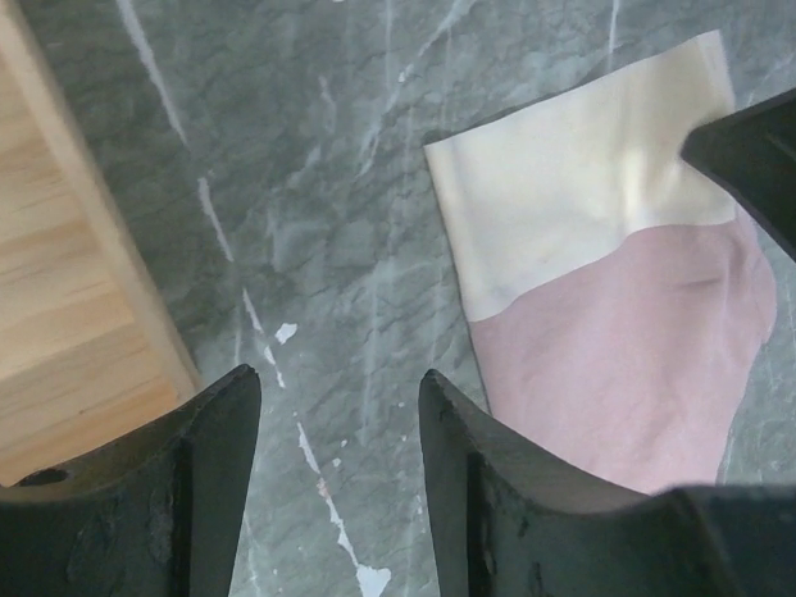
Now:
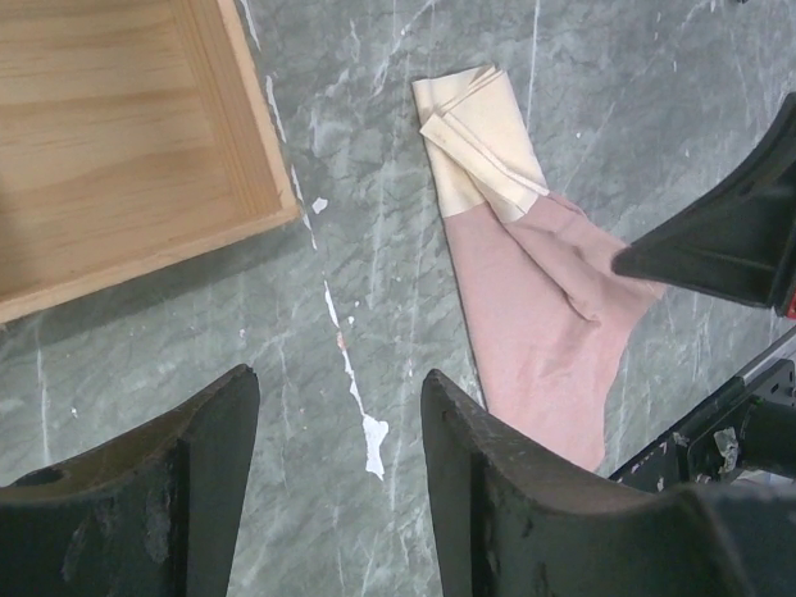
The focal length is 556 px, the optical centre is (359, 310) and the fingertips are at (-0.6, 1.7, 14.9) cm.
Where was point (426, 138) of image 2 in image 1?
[446, 217]
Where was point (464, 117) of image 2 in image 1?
[498, 178]
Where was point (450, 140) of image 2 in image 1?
[478, 213]
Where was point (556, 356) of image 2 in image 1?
[627, 466]
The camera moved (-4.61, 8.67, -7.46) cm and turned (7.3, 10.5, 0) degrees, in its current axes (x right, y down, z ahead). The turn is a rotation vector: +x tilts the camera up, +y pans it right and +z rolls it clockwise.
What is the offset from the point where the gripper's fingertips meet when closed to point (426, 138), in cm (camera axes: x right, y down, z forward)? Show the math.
In image 1: (446, 217)
Lens distortion: small
With the camera's turn undone = (446, 217) rotated by (-7.3, -10.5, 0) degrees = (343, 290)
Parallax in y = 290 - 138 = 152 px
Pixels from centre = 290 - 310 = -20 px
Depth = (focal length * move down - pixels from centre * move ahead) / parallax = (556 * 8.67 - (-20) * (-7.46)) / 152 = (4820.52 - 149.2) / 152 = 4671.32 / 152 = 30.7 cm
Right of the camera = (x - centre x) * depth / focal length = (426 - 359) * 30.7 / 556 = 3.7 cm
Down from the camera = (y - centre y) * depth / focal length = (138 - 310) * 30.7 / 556 = -9.5 cm
From the fingertips = (right, down, depth) - fingertips = (3.7, -9.5, 30.7) - (-0.6, 1.7, 14.9) = (4.3, -11.2, 15.8) cm
Would closing now pinch that exact spot? no
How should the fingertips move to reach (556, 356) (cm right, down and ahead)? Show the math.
In image 1: (627, 466)
Lens distortion: small
With the camera's turn undone = (627, 466) rotated by (-7.3, -10.5, 0) degrees = (519, 532)
Parallax in y = 532 - 356 = 176 px
Pixels from centre = 532 - 310 = 222 px
Depth = (focal length * move down - pixels from centre * move ahead) / parallax = (556 * 8.67 - 222 * (-7.46)) / 176 = (4820.52 - (-1656.12)) / 176 = 6476.64 / 176 = 36.8 cm
Right of the camera = (x - centre x) * depth / focal length = (556 - 359) * 36.8 / 556 = 13.0 cm
Down from the camera = (y - centre y) * depth / focal length = (356 - 310) * 36.8 / 556 = 3.0 cm
From the fingertips = (right, down, depth) - fingertips = (13.0, 3.0, 36.8) - (-0.6, 1.7, 14.9) = (13.6, 1.3, 21.9) cm
Would closing now pinch that exact spot? no
